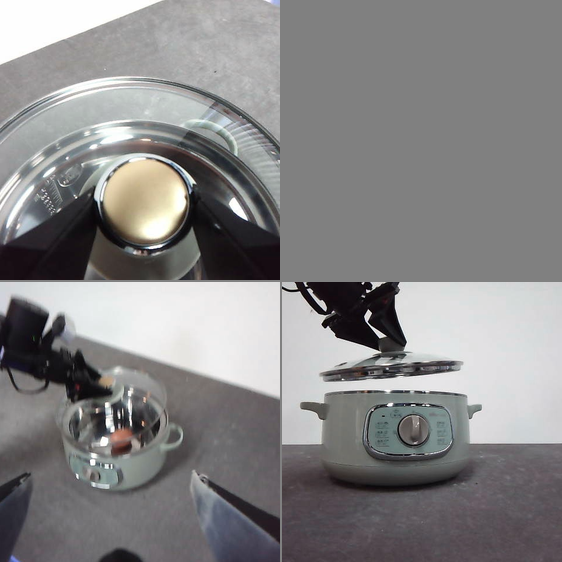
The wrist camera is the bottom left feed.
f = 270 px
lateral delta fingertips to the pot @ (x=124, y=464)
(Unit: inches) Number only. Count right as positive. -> 0.6
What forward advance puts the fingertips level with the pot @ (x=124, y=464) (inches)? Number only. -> 14.1
